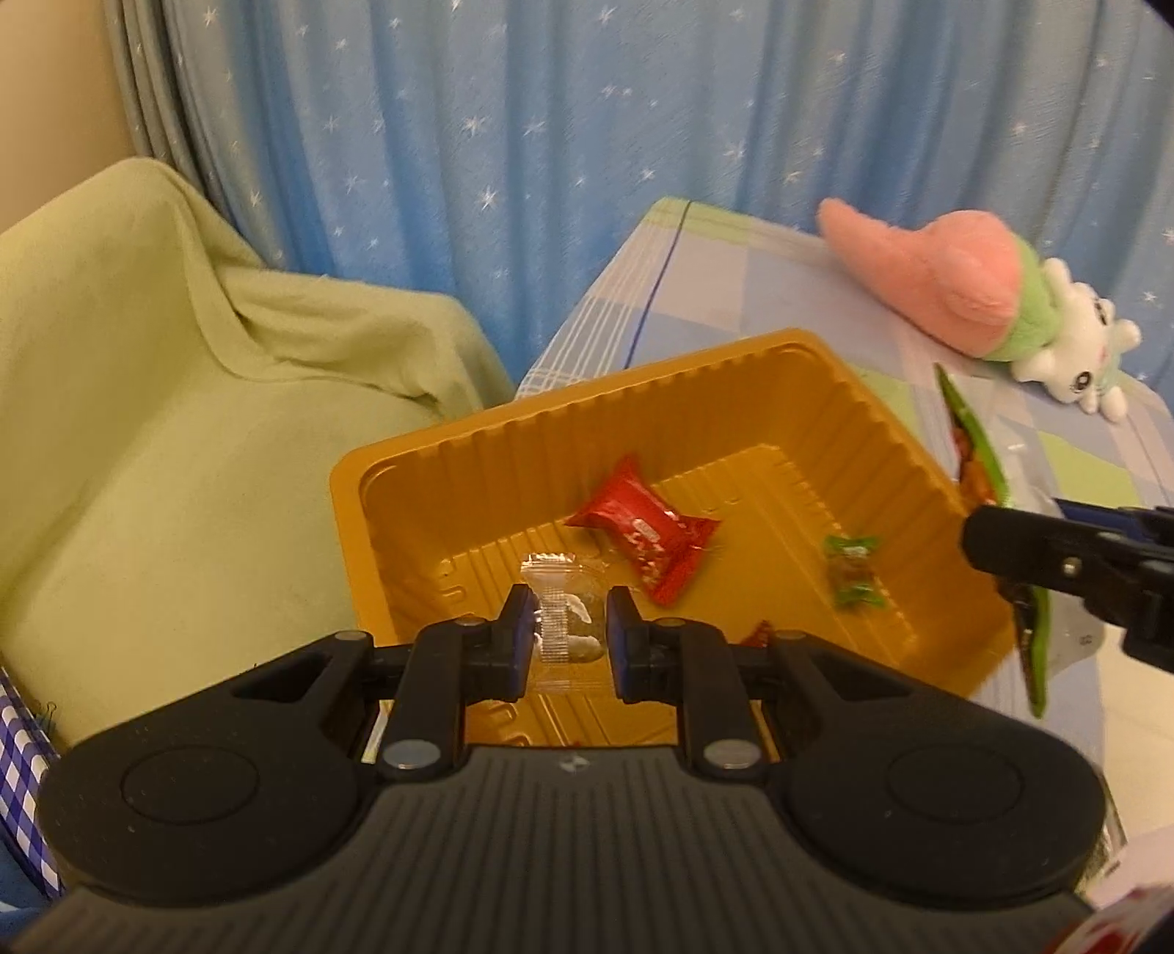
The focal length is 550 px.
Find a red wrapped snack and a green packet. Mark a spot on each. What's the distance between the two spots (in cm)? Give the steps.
Red wrapped snack: at (646, 539), depth ≈ 24.8 cm
Green packet: at (976, 448), depth ≈ 13.1 cm
Difference across the image ≈ 9.5 cm
Depth difference = 24.8 − 13.1 = 11.7 cm
Straight-line distance = √(difference across the image² + depth difference²) = √(9.5² + 11.7²) = 15.1 cm
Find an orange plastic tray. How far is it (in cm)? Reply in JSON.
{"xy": [866, 410], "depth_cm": 26.0}
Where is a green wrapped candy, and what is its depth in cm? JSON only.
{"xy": [851, 573], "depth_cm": 25.3}
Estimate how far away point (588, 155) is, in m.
0.64
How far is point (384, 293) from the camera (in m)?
0.75
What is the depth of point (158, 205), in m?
0.65
